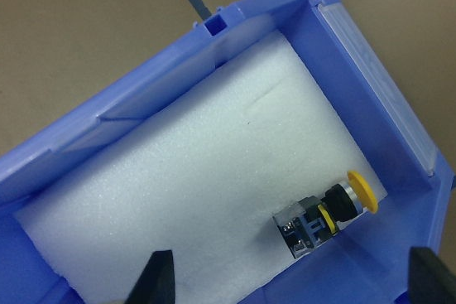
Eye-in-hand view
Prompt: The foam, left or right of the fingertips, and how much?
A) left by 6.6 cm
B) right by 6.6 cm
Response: A)

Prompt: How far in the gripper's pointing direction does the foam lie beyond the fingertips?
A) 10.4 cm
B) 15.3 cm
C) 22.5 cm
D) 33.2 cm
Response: B)

